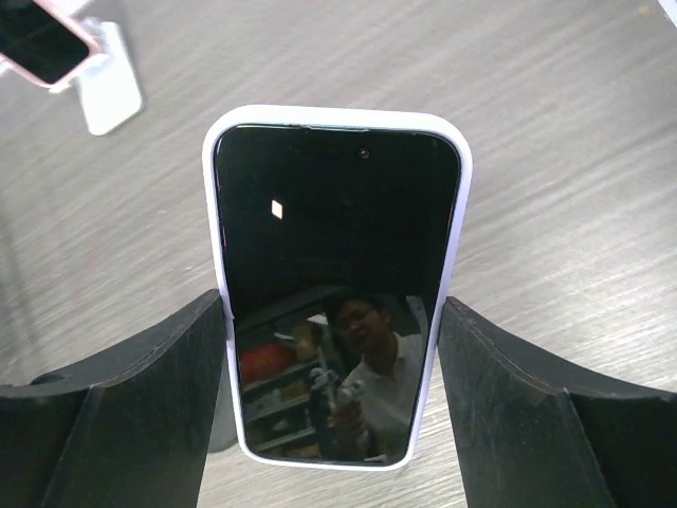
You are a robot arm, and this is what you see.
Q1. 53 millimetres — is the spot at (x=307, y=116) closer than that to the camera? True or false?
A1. False

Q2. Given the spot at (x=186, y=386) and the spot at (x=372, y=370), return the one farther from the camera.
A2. The more distant is the spot at (x=372, y=370).

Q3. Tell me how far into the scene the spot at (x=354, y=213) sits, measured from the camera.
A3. I'd say 120 millimetres.

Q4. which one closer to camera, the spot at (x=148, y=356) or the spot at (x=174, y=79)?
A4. It's the spot at (x=148, y=356).

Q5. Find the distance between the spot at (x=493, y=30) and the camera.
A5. I'd estimate 312 millimetres.

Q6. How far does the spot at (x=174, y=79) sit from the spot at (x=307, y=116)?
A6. Around 365 millimetres, point to point.

